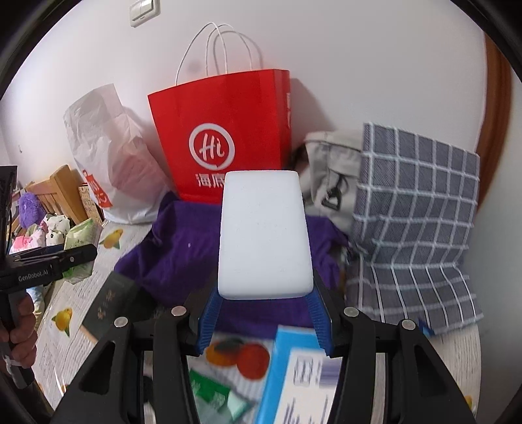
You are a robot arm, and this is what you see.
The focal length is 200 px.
The real width of the white sponge block is roughly 5.1 cm.
For the grey checked cloth versus the white sponge block, closer to the camera is the white sponge block.
The purple towel at (175, 259) sits 33.4 cm from the camera.
